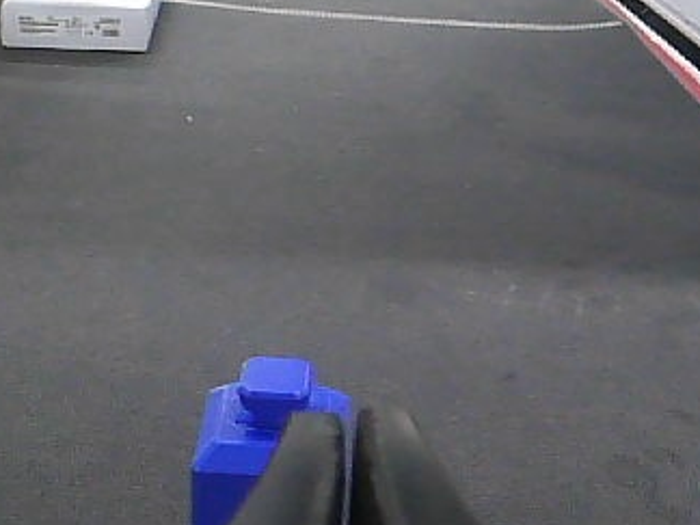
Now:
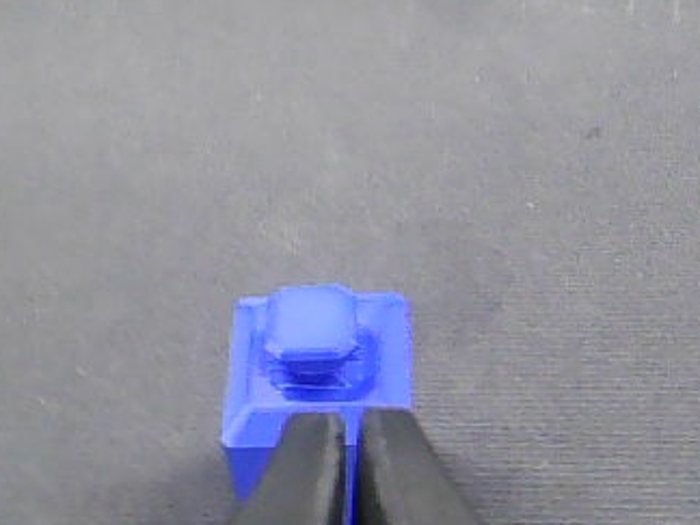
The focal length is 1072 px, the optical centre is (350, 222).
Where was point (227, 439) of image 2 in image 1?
[197, 464]
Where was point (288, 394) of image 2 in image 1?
[249, 435]
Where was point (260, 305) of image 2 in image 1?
[232, 390]
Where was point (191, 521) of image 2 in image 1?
out of view
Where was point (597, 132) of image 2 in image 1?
[512, 378]
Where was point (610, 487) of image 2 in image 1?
out of view
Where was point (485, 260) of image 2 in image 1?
hidden
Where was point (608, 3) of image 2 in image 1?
[525, 299]
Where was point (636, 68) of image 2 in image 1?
[546, 340]
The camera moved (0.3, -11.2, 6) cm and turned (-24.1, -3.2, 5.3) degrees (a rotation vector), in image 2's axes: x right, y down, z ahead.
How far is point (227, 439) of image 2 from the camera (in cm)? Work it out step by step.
Match in image 1: (197, 464)
Lens distortion: small
Corrected for the turn = (197, 464) rotated by (24.1, 3.2, -5.3) degrees = (261, 17)
Shift in y = 17 - 439 = -422 px
Pixels from centre = 17 - 222 = -205 px
Depth = (focal length * move down - pixels from centre * move ahead) / shift = (1072 * (-11.2) - (-205) * 6) / (-422) = (-12006.4 - (-1230)) / (-422) = -10776.4 / (-422) = 25.5 cm
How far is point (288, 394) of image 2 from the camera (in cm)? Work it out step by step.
Match in image 1: (249, 435)
Lens distortion: small
Corrected for the turn = (249, 435) rotated by (24.1, 3.2, -5.3) degrees = (309, -16)
Shift in y = -16 - 394 = -410 px
Pixels from centre = -16 - 222 = -238 px
Depth = (focal length * move down - pixels from centre * move ahead) / shift = (1072 * (-11.2) - (-238) * 6) / (-410) = (-12006.4 - (-1428)) / (-410) = -10578.4 / (-410) = 25.8 cm
